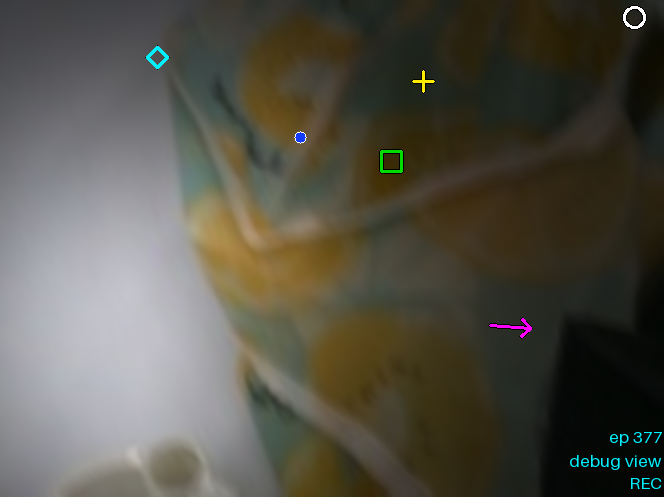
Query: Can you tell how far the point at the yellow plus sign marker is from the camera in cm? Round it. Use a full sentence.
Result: In camera coordinates, the point at the yellow plus sign marker has a depth of 24 cm.
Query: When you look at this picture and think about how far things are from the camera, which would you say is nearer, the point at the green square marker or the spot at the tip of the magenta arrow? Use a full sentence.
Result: Between the point at the green square marker and the spot at the tip of the magenta arrow, the one more in the foreground is the spot at the tip of the magenta arrow.
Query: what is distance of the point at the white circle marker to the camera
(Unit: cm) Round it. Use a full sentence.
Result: The point at the white circle marker is at a depth of 24 cm.
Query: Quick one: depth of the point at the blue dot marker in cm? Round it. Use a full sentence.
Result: The depth of the point at the blue dot marker is 25 cm.
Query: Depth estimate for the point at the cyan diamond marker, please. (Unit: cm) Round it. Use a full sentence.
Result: The camera sees the point at the cyan diamond marker at a depth of 30 cm.
